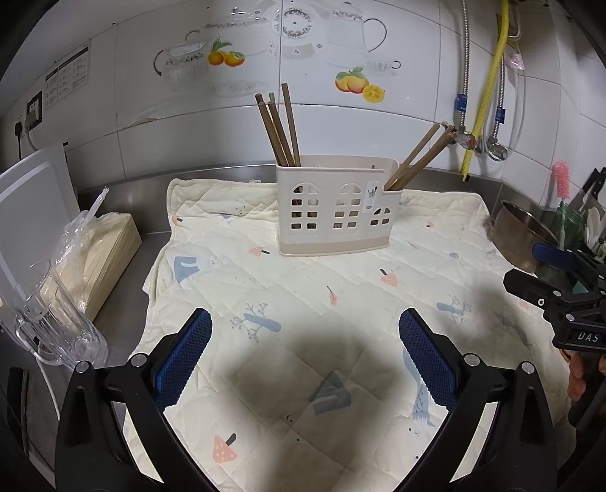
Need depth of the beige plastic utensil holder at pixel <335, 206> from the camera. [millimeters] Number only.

324

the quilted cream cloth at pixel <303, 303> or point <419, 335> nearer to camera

point <419, 335>

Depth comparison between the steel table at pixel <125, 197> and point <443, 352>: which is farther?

steel table at pixel <125, 197>

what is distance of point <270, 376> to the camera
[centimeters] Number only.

20.4

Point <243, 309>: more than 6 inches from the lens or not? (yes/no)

Yes

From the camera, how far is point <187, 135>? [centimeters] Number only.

35.5

